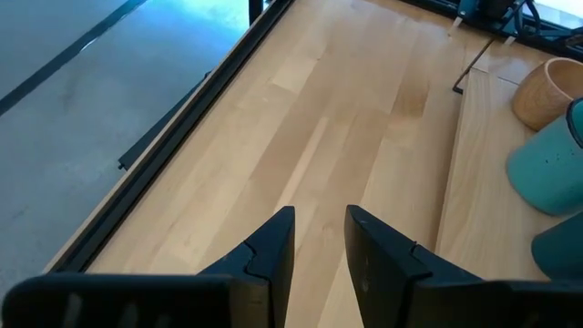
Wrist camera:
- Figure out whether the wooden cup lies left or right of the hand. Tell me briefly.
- Pretty sure it's right.
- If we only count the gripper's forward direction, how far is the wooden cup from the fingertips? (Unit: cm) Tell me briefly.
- Around 28.6 cm forward.
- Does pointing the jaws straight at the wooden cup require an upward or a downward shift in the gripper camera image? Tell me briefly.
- Up, as the camera sees it.
